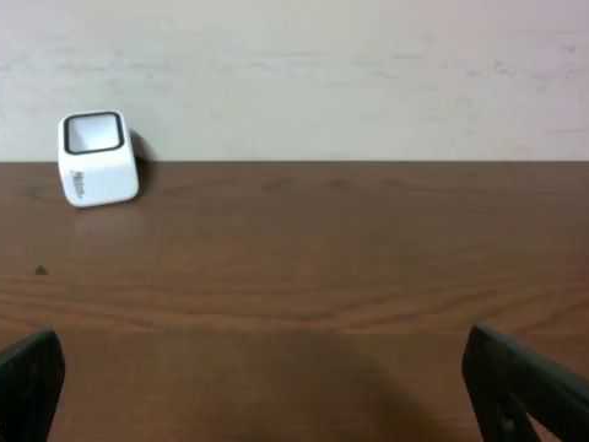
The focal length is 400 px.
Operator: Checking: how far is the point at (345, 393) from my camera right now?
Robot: roughly 27.3 centimeters
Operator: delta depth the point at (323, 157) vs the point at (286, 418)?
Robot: roughly 35.3 centimeters
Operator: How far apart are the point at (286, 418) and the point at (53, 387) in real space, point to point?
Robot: roughly 19.6 centimeters
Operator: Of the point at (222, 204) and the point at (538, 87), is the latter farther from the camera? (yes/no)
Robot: yes
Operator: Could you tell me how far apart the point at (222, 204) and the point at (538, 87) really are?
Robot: roughly 45.7 centimeters
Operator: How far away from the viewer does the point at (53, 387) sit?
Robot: roughly 8.6 centimeters
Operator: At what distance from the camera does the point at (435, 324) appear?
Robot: roughly 33.2 centimeters
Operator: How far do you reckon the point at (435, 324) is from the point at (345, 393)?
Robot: roughly 10.3 centimeters
